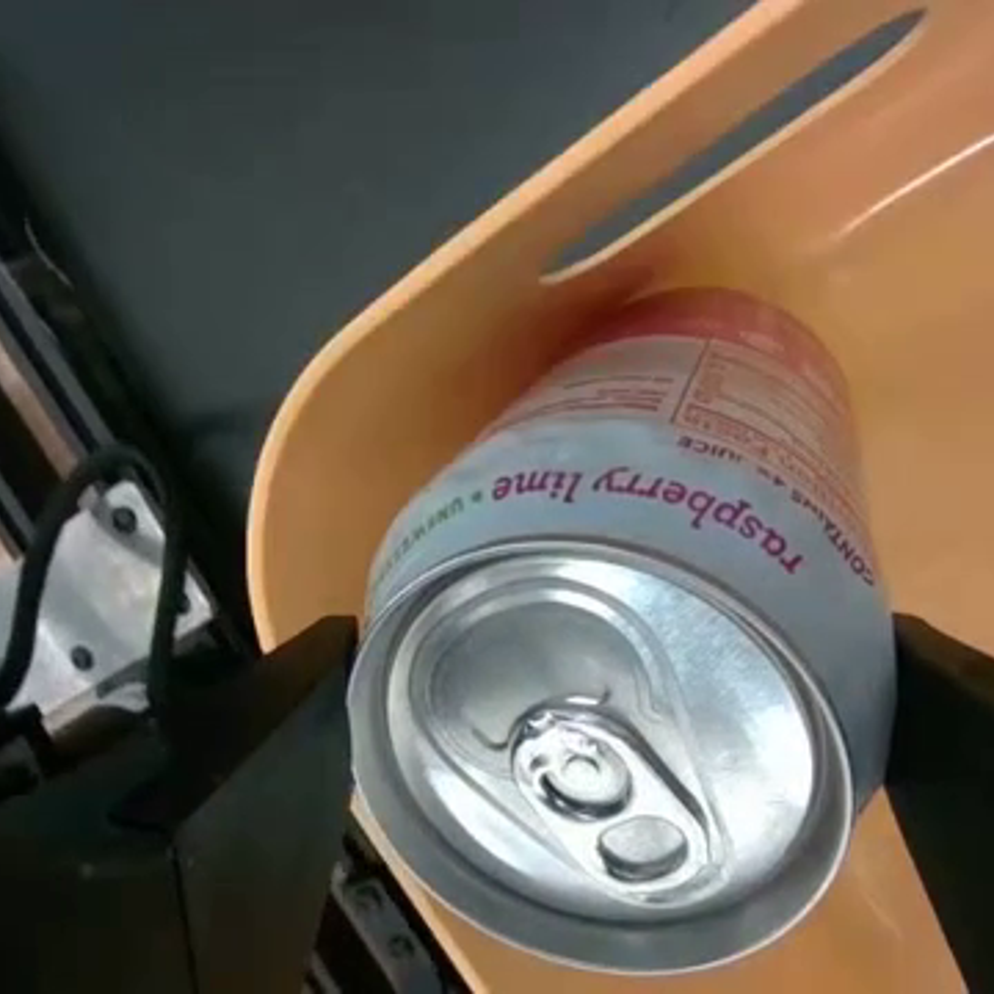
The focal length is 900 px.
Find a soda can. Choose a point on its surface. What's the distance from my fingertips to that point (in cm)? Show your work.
Where the fingertips would meet: at (610, 662), depth ≈ 11.0 cm
Soda can: at (619, 694), depth ≈ 9.3 cm
Forward = object depth - fingertip depth = 9.3 - 11.0 = -1.7 cm
Right of the fingertips ≈ -0.1 cm
Down from the fingertips ≈ 0.1 cm
Straight-line distance = √(forward² + right² + down²) = √((-1.7)² + (-0.1)² + 0.1²) = 1.7 cm
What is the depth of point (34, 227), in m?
0.29
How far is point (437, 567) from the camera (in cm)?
9.1
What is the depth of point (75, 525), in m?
0.29
